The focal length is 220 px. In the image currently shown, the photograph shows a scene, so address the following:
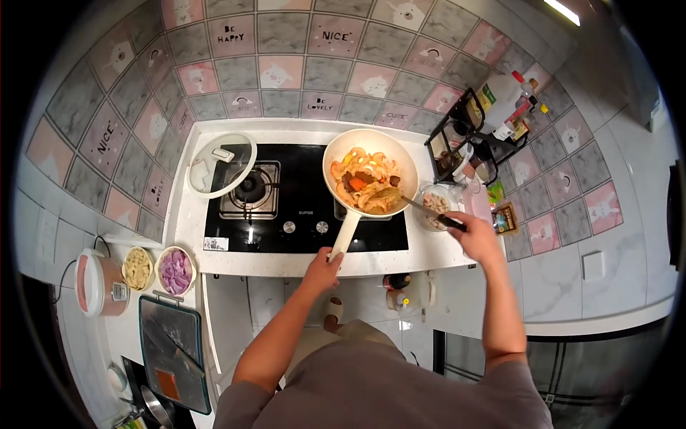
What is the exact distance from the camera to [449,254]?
2.675 ft

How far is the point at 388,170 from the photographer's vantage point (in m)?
0.764

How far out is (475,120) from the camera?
0.640m

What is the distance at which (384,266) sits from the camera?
72.9cm

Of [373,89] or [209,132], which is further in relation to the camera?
[209,132]

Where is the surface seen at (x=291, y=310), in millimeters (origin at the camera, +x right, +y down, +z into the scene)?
(-115, 185, 387)

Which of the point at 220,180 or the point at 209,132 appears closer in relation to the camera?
the point at 220,180

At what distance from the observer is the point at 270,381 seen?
0.914 feet

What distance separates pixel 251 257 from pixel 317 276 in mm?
309

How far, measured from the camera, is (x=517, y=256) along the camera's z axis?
2.439ft

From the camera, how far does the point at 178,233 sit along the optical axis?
60.7 cm

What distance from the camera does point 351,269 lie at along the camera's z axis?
706mm

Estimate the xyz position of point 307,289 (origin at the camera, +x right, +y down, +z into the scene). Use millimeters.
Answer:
(-88, 156, 435)

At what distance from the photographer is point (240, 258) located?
0.629 metres

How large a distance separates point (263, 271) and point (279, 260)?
0.217ft

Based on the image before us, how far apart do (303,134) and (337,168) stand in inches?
10.87

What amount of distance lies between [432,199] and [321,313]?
99.1 cm

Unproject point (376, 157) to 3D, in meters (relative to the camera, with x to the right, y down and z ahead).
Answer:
(0.094, -0.204, 0.757)

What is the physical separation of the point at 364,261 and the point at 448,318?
107.1 cm

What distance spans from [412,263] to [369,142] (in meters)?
0.460
